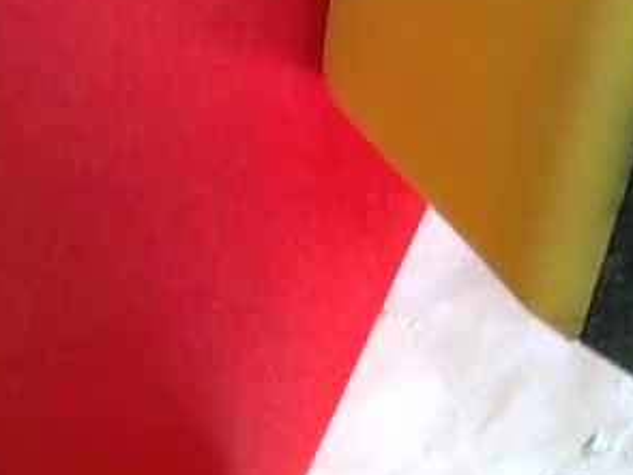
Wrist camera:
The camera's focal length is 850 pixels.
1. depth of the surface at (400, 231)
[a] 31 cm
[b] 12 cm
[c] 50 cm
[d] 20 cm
[b]
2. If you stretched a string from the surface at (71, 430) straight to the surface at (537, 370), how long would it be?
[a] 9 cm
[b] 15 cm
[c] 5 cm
[a]
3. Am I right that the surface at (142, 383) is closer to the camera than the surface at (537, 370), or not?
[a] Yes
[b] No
[a]
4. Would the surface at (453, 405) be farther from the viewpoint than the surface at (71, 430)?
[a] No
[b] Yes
[b]
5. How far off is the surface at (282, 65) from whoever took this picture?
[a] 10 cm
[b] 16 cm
[a]
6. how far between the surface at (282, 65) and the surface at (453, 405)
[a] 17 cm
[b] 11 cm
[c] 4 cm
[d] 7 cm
[d]
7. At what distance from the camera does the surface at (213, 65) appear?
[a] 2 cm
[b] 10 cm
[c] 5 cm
[b]
